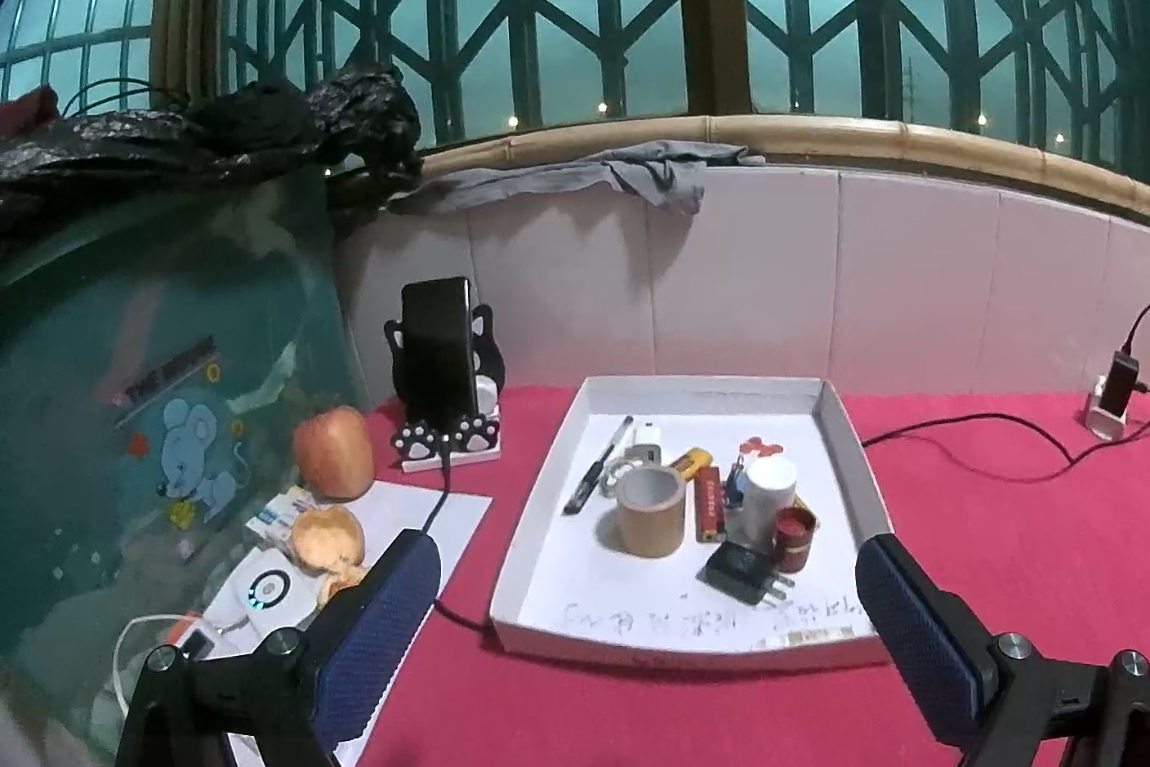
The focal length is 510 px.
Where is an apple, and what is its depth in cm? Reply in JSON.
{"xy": [333, 452], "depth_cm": 38.1}
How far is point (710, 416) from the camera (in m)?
0.51
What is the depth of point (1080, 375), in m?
0.50
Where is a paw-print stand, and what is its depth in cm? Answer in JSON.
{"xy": [475, 434], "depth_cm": 44.9}
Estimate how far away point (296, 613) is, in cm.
27.5
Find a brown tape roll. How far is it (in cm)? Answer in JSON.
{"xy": [650, 513], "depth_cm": 32.9}
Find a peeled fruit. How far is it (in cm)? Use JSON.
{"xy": [327, 537], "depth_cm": 34.3}
